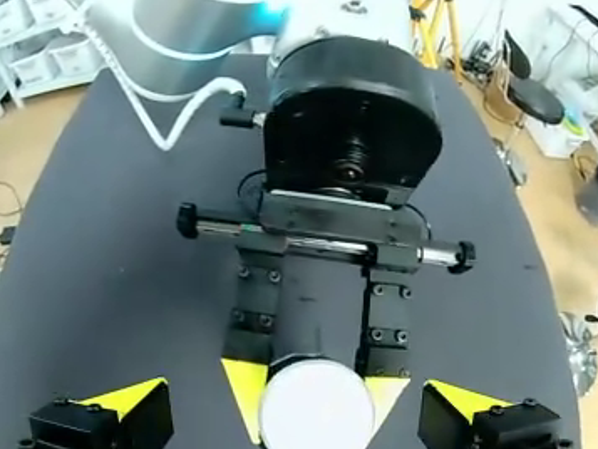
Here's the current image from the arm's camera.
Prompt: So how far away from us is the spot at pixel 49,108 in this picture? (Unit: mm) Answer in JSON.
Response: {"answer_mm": 1672}

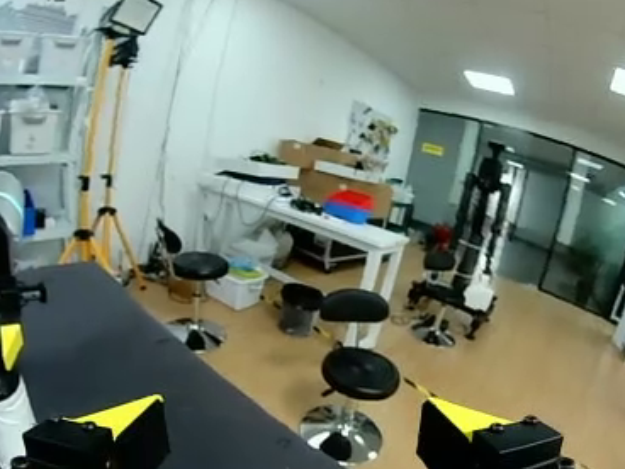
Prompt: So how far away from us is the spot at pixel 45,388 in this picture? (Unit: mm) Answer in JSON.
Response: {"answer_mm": 356}

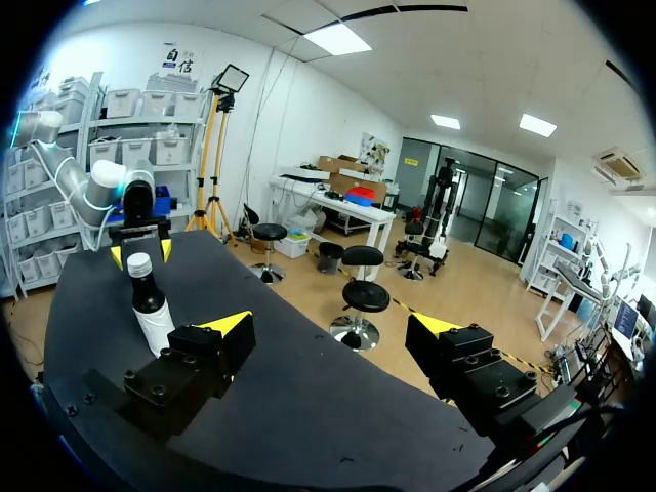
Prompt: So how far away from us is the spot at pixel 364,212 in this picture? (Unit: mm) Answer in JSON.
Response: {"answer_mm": 1908}

